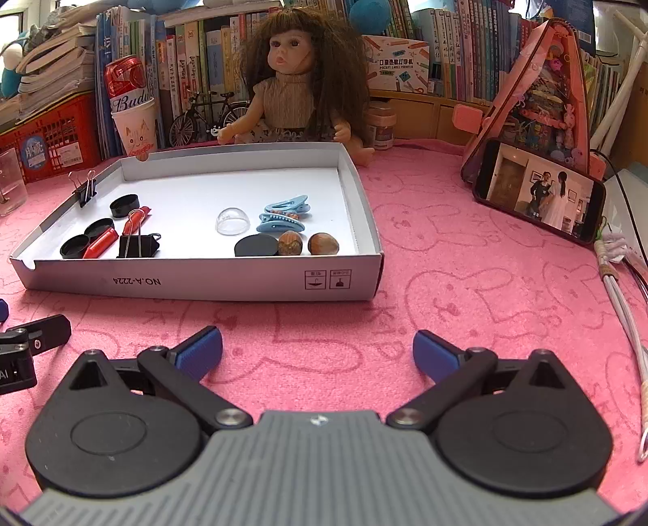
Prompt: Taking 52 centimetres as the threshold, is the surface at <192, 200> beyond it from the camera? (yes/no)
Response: No.

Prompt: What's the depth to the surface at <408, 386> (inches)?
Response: 5.5 inches.

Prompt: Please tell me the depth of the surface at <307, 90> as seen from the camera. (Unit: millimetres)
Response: 369 millimetres.

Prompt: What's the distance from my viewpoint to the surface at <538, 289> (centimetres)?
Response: 19.6 centimetres.

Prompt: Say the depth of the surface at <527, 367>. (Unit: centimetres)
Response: 6.9 centimetres.

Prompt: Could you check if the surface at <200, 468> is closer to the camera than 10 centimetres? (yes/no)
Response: Yes.

